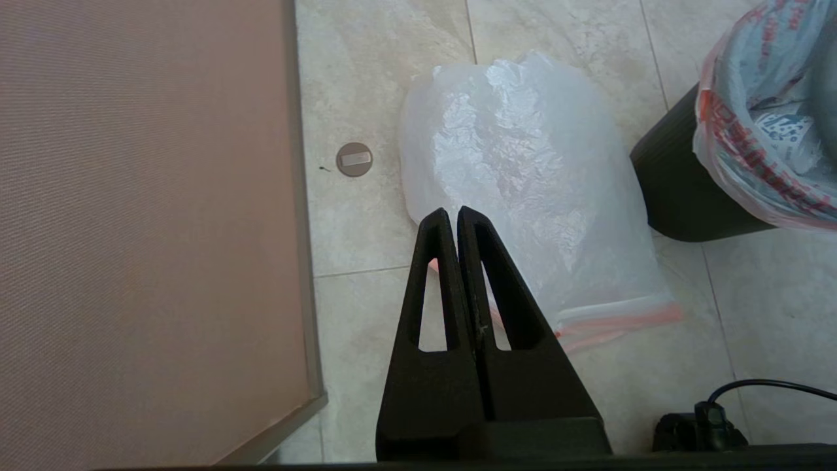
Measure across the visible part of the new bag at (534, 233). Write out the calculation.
Real span ≈ 42.1 cm
Edges: (481, 65), (571, 350)
Span in pixels = √((571 - 481)² + (350 - 65)²) = 299 px
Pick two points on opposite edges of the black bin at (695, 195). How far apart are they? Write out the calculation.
Real span ≈ 17.8 cm
Edges: (657, 123), (718, 238)
Span in pixels = √((718 - 657)² + (238 - 123)²) = 130 px
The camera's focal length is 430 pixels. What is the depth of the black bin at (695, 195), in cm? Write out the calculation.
Depth = focal length × real span / span in pixels = 430 × 17.8 / 130 = 58.9 cm
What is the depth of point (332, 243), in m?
0.668
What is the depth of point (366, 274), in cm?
65.7
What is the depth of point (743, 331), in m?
0.639
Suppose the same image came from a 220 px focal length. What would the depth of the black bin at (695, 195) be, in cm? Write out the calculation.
Depth = focal length × real span / span in pixels = 220 × 17.8 / 130 = 30.1 cm
